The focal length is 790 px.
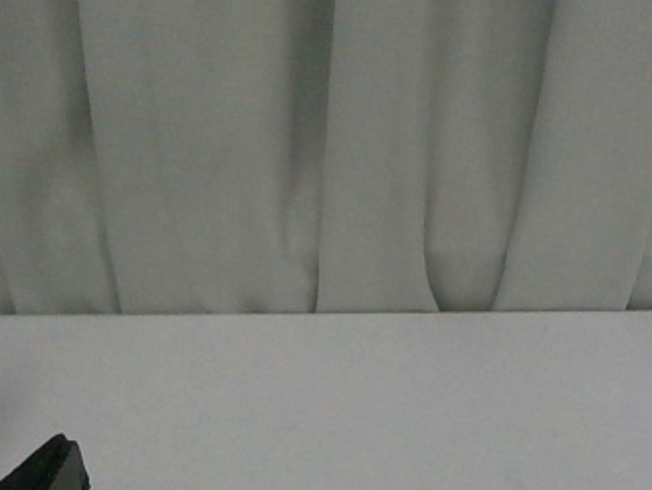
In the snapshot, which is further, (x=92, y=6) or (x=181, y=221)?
(x=181, y=221)

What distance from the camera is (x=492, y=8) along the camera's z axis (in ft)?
1.450

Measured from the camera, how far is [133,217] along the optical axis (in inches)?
20.17

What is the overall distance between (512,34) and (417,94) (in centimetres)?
6.3

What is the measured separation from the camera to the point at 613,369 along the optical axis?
524mm

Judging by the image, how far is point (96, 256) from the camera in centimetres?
54.6

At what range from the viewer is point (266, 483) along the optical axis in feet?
1.429

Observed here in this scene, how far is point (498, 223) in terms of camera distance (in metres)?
0.525

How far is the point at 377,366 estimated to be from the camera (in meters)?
0.526

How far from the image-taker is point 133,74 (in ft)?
1.469

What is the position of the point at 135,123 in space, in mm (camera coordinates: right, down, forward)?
(-113, -72, 468)

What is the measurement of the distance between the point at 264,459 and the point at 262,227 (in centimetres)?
15.2

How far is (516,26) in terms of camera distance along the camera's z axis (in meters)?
0.449

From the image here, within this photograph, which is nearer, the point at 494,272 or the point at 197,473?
the point at 197,473

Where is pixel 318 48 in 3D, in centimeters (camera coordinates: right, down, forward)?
(-0.5, -11.2, 45.5)

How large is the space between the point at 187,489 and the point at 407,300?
214 mm

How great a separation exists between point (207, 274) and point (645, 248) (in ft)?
0.974

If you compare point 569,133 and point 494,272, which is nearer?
point 569,133

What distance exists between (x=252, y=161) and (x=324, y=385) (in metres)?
0.150

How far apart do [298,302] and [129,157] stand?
16.3 centimetres

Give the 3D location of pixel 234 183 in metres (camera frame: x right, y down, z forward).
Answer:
(-0.058, -0.039, 0.499)
